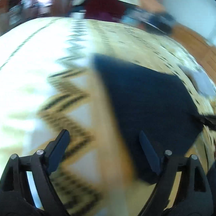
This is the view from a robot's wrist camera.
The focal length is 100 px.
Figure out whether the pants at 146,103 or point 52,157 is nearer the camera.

point 52,157

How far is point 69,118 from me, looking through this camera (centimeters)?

13.7

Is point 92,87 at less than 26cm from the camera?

yes

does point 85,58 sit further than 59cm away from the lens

no

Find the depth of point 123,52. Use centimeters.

36.4

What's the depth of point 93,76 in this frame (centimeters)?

20.2

